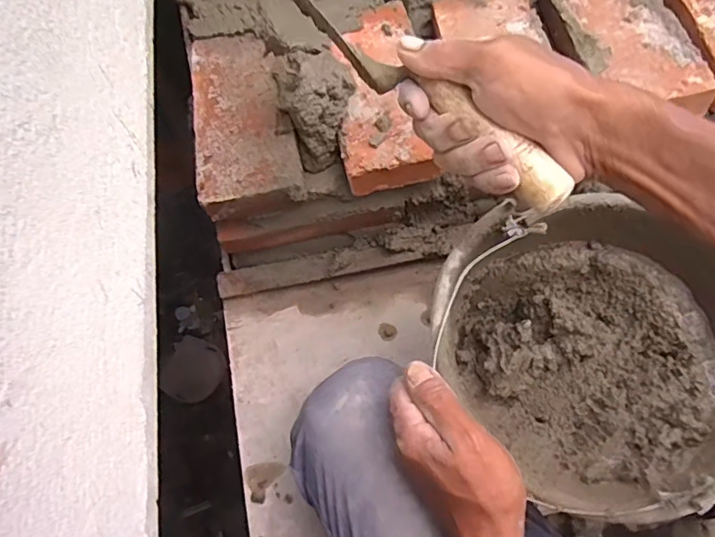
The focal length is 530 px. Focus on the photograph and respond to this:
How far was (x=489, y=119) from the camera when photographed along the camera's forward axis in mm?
339

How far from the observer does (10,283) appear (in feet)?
0.625

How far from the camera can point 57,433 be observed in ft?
0.673

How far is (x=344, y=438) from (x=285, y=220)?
0.229m

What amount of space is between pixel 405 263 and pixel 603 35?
0.294m

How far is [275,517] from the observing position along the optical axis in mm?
536

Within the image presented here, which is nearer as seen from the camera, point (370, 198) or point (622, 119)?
point (622, 119)

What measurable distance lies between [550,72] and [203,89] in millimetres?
351

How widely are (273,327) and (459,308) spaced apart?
213mm

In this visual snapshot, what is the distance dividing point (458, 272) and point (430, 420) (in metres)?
0.115

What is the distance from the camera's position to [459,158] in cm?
34.5

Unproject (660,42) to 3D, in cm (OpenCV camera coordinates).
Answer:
(28.1, -20.9, 50.5)

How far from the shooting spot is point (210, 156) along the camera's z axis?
1.648ft

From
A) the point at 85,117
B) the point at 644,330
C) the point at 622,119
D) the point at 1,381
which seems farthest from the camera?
the point at 644,330

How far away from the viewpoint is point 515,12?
1.785ft

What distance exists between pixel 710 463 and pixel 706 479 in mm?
29

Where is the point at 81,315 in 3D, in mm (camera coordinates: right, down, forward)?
(-127, 21, 241)

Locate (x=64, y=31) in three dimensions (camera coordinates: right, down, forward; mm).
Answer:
(-151, -122, 269)

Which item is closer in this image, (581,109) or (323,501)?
(581,109)

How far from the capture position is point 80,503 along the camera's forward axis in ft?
0.697

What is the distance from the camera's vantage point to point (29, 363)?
19.4 centimetres

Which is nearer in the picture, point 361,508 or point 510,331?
point 361,508

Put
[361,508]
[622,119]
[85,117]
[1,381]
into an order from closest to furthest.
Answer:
[1,381]
[85,117]
[622,119]
[361,508]
